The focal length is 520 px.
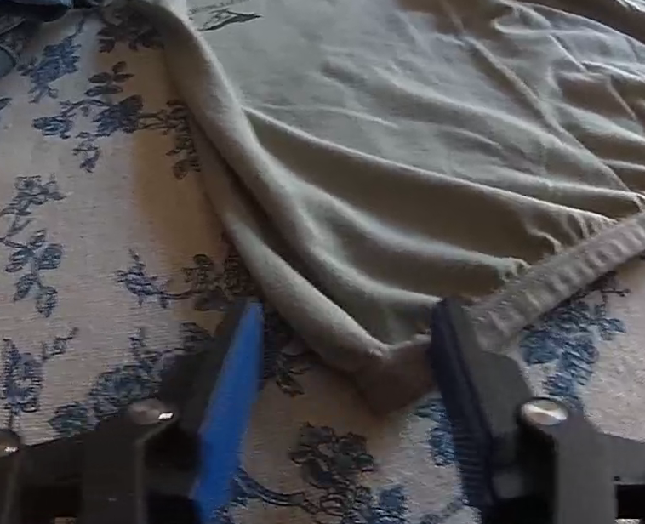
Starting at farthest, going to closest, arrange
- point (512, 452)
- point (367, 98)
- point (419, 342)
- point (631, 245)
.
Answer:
point (367, 98) → point (631, 245) → point (419, 342) → point (512, 452)

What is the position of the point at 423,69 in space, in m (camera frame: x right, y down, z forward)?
(0.042, -0.080, 0.208)

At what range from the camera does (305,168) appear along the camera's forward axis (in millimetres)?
168

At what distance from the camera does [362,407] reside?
0.410 feet

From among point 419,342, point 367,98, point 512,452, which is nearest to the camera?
point 512,452

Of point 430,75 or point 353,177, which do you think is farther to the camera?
point 430,75

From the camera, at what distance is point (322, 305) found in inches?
5.27

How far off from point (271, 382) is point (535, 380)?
0.226ft

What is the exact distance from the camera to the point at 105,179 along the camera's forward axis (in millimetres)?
162

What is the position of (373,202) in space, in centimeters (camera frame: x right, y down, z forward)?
(1.6, -1.8, 16.3)

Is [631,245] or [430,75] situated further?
[430,75]

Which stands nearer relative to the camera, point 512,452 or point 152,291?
point 512,452

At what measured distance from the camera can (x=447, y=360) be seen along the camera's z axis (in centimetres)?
9.9

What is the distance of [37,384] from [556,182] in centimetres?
17.4

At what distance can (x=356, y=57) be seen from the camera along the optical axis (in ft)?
0.684

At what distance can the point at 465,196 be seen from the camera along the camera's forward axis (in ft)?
0.518

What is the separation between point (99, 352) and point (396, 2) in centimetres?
21.6

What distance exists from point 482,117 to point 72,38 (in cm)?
18.7

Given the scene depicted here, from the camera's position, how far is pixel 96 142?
0.561ft

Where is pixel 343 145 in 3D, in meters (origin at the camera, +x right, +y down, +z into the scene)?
(0.007, -0.039, 0.175)

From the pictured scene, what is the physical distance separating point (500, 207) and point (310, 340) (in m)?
0.072

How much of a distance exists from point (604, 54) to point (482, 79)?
7.9 cm

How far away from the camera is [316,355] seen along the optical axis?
133mm
